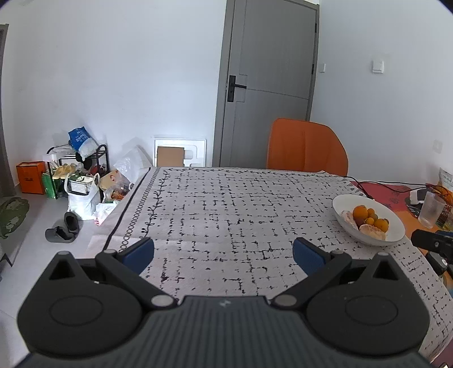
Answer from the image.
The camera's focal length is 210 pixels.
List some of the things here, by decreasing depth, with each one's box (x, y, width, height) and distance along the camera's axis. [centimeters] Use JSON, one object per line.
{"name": "brown cardboard box", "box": [157, 146, 27, 21], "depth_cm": 179.7}
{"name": "black metal shoe rack", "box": [47, 144, 63, 55], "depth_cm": 168.5}
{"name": "brown cardboard box", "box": [100, 170, 19, 21], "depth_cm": 161.7}
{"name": "gray door", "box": [220, 0, 97, 168], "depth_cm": 153.9}
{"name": "blue plastic bag", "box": [68, 127, 30, 34], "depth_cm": 150.2}
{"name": "white shopping bag", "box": [64, 174, 37, 47], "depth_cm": 142.8}
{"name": "dark shoe", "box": [64, 212, 16, 23], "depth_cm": 137.2}
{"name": "dark shoe", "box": [45, 226, 30, 17], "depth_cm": 115.9}
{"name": "orange chair", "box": [267, 118, 81, 58], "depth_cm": 93.7}
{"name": "orange fruit", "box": [353, 206, 15, 17], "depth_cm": 42.4}
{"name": "orange fruit", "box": [373, 219, 16, 13], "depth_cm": 38.1}
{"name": "white bowl", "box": [332, 194, 73, 53], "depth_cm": 36.7}

